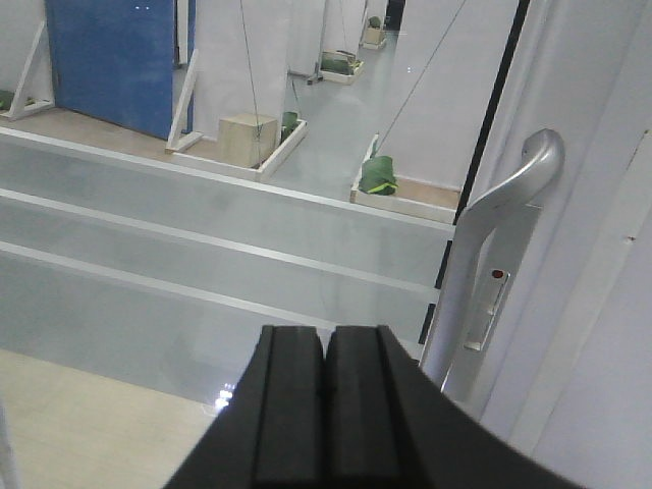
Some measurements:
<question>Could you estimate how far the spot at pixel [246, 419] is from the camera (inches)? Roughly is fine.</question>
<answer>Estimated at 3 inches.</answer>
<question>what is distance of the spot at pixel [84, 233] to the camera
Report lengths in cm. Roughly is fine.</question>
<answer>51 centimetres, roughly.</answer>
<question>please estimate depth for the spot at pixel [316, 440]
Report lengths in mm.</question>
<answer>The depth is 80 millimetres.</answer>
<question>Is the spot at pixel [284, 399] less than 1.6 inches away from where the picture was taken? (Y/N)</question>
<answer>N</answer>
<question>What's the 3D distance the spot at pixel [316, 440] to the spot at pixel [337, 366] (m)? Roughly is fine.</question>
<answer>Approximately 0.02 metres.</answer>
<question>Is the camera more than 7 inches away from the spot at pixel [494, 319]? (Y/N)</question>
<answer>Y</answer>
